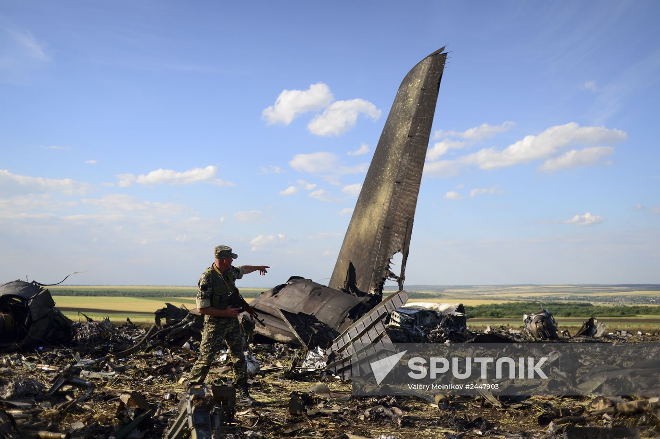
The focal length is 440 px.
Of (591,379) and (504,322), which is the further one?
(504,322)

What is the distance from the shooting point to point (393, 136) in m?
12.8

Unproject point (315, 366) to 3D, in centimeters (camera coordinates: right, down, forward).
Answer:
(-29, 289, 865)

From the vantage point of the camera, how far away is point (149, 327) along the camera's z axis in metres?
15.3

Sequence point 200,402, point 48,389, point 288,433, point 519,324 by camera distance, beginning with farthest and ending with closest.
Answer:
1. point 519,324
2. point 48,389
3. point 288,433
4. point 200,402

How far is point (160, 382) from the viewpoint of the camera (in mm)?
7898

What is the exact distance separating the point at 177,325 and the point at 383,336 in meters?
5.81

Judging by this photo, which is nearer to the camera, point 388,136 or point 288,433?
point 288,433

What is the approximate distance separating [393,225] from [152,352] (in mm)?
6851

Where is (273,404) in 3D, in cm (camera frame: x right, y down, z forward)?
(-84, 273, 652)

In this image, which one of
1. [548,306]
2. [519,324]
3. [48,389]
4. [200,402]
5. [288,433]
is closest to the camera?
[200,402]

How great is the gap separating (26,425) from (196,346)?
6607mm

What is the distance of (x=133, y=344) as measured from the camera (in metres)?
11.2

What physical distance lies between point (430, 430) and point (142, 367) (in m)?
6.25

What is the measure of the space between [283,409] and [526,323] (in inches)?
396

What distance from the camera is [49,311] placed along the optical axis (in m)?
11.2

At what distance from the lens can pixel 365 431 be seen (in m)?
5.31

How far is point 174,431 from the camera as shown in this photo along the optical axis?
4.32m

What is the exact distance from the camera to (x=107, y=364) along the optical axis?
912 cm

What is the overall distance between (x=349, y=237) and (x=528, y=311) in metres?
19.8

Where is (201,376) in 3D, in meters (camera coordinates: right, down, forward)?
(-1.96, 2.40, 6.73)

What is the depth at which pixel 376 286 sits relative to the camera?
1177 cm

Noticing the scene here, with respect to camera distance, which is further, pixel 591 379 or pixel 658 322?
pixel 658 322
